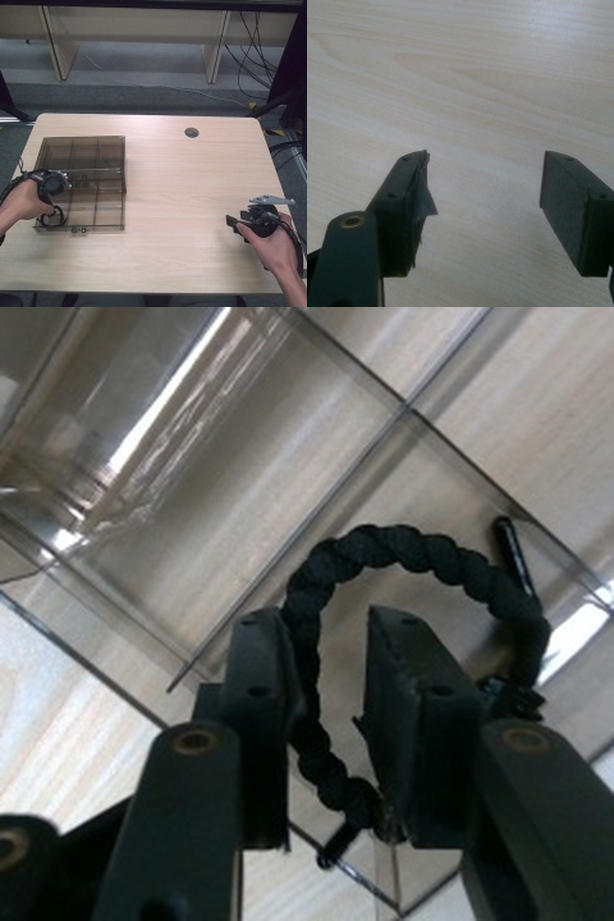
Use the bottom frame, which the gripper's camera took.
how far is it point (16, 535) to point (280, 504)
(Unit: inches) 2.6 inches.
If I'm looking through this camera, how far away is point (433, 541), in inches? 4.0 inches.
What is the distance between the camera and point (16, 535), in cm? 13.3 centimetres.
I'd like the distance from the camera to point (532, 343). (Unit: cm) 11.3 centimetres.
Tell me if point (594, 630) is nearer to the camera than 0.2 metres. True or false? True.
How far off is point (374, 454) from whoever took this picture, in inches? 4.8 inches.
